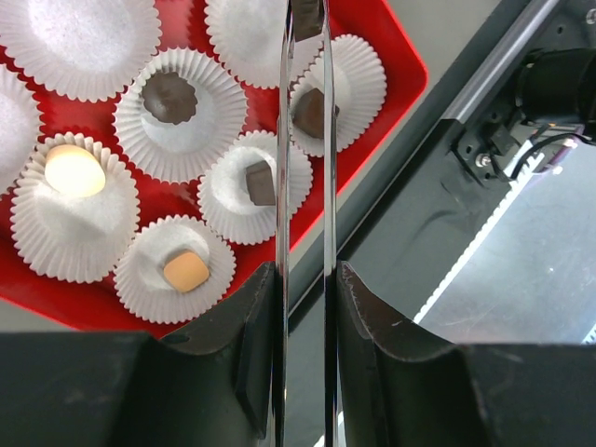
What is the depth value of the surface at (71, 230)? 20.7 cm.
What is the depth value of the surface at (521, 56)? 33.0 cm.
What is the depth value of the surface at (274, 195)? 24.7 cm.
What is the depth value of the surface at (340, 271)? 13.0 cm.
